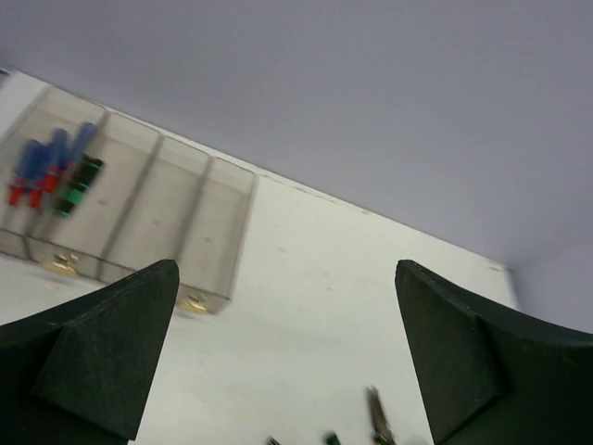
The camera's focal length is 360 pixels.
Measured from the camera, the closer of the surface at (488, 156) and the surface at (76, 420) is the surface at (76, 420).
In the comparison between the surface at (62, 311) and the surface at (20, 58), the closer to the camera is the surface at (62, 311).
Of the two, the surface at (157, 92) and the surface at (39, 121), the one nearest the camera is the surface at (39, 121).
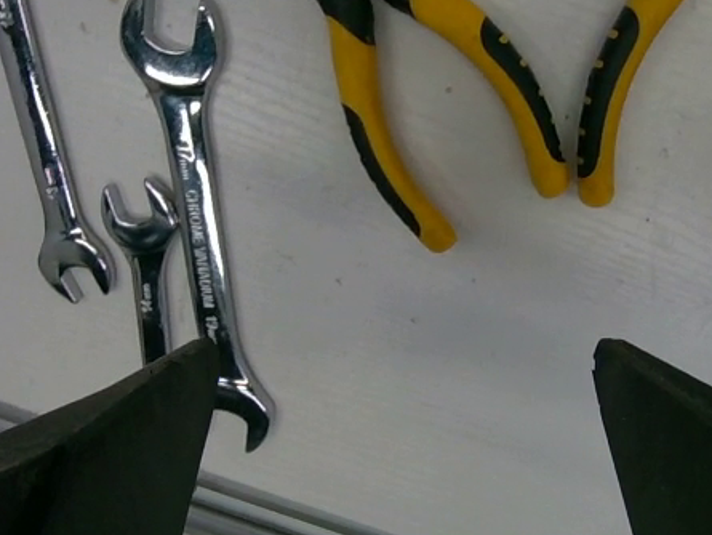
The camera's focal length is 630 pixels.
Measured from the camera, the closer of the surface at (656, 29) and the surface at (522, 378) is the surface at (656, 29).
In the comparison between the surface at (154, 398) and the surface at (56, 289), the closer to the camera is the surface at (154, 398).
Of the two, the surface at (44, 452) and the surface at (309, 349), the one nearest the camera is the surface at (44, 452).
